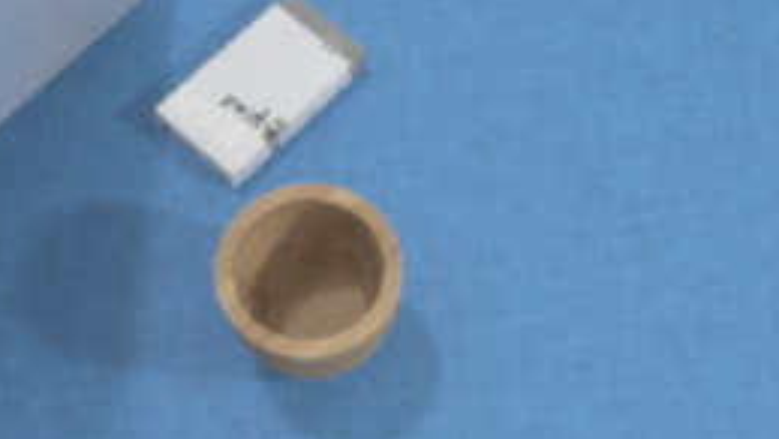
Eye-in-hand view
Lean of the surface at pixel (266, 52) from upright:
90°
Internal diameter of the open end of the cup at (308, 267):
3.9 centimeters
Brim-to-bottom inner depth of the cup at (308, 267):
3.8 centimeters
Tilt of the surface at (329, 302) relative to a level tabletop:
0°
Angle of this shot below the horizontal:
66°
